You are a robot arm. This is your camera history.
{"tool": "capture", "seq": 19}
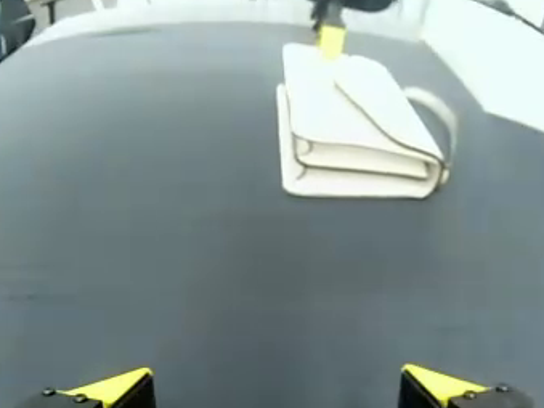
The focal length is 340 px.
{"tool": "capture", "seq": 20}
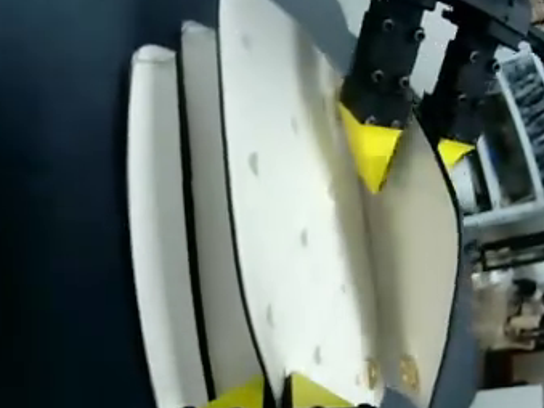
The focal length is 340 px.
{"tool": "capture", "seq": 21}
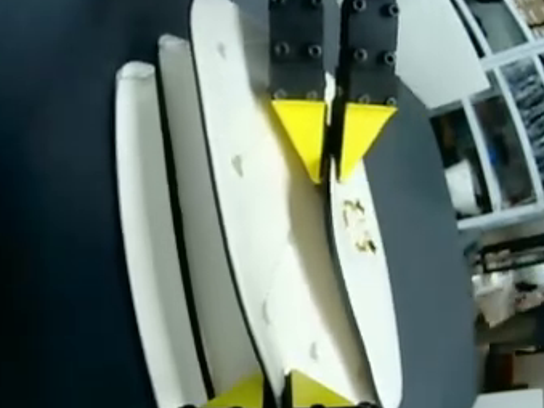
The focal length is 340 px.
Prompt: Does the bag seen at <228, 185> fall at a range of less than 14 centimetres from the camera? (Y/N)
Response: Y

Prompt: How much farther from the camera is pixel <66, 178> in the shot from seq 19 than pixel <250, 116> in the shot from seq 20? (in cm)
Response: 16.1 centimetres

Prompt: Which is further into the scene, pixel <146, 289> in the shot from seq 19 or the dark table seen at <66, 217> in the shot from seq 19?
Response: the dark table seen at <66, 217> in the shot from seq 19

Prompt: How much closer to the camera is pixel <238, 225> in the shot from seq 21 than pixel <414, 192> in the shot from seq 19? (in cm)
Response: 18.3 centimetres

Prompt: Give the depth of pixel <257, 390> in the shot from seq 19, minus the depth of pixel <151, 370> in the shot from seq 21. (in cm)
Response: 5.2 centimetres

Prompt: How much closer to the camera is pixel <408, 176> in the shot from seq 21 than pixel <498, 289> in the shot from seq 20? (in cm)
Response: 243.0 centimetres

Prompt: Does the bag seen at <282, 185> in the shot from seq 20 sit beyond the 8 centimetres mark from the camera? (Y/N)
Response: Y

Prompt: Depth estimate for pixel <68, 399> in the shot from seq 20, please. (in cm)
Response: around 9.5 centimetres

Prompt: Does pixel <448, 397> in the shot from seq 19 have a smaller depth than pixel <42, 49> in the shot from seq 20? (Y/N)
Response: Y

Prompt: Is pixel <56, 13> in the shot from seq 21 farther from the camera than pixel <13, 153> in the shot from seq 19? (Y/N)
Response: N

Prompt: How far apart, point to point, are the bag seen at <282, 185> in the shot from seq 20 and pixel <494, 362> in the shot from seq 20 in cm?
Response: around 395.1 centimetres

